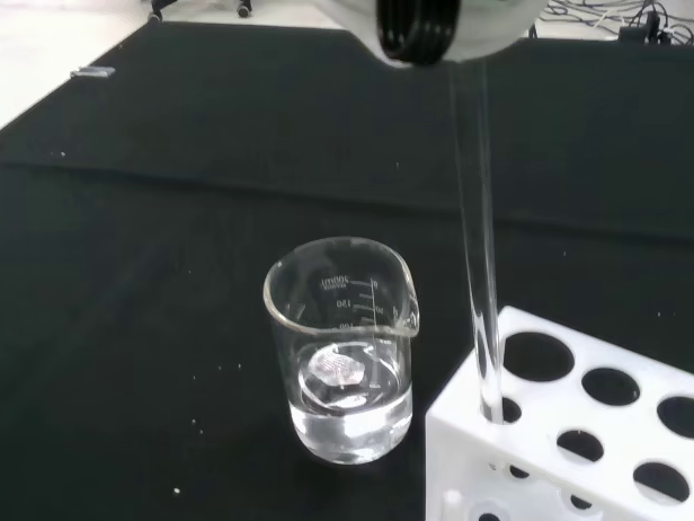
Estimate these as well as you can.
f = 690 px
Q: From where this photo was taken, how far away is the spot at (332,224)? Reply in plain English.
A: The spot at (332,224) sits about 507 millimetres away.
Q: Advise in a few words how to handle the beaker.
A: Grip gently and keep it upright.
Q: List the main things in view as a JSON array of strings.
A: ["glass beaker with clear liquid", "white rack with round holes", "long clear glass tube or rod", "black and white gripper part", "black cloth", "cables"]
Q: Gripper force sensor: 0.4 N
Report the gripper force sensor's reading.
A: 0.4 N
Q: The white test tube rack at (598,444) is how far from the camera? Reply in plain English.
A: Maybe 250 millimetres.
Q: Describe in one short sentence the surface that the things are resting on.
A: They are on a surface covered with black cloth.
